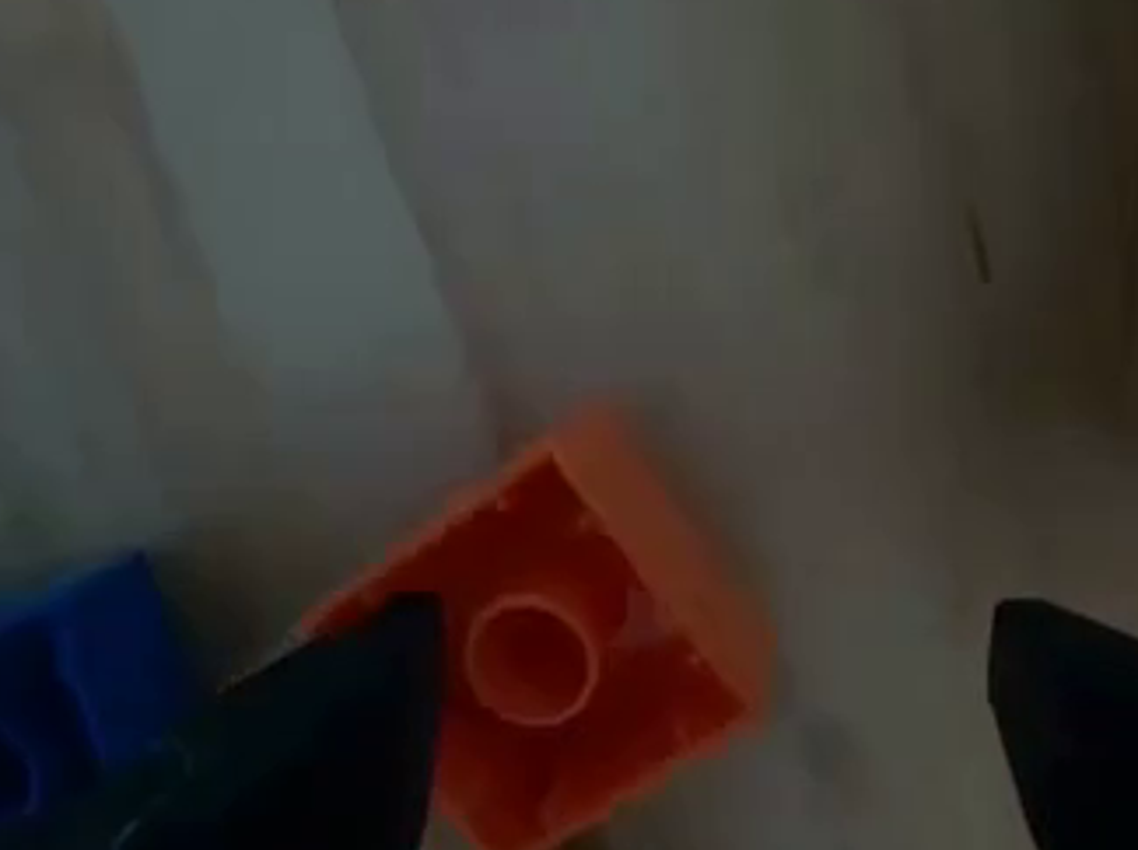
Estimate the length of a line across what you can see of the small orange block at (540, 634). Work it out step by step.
Physical span ≈ 3.1 cm
Opposite edges: (448, 507), (650, 784)
Span in pixels = √((650 − 448)² + (784 − 507)²) = 343 px
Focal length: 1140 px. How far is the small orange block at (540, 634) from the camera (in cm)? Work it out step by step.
Distance = focal length × physical span / span in pixels = 1140 × 3.1 / 343 = 10.3 cm
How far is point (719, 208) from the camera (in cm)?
12.2
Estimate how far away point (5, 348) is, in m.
0.130
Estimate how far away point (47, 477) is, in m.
0.133
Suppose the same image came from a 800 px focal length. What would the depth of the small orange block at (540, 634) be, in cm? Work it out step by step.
Distance = focal length × physical span / span in pixels = 800 × 3.1 / 343 = 7.2 cm
